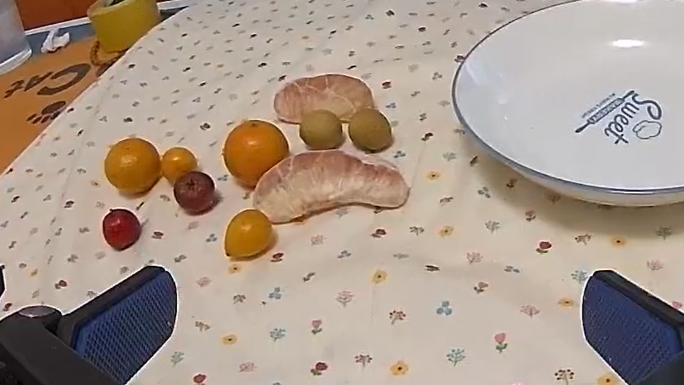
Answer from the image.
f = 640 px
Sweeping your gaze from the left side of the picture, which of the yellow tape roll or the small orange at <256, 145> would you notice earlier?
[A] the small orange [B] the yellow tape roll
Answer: [B] the yellow tape roll
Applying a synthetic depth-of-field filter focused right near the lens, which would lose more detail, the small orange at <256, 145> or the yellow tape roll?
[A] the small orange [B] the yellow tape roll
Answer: [B] the yellow tape roll
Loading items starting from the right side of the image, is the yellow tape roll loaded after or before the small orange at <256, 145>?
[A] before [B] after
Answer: [B] after
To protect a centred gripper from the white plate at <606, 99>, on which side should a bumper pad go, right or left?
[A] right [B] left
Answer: [A] right
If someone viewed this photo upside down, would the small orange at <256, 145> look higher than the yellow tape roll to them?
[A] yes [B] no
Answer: [A] yes
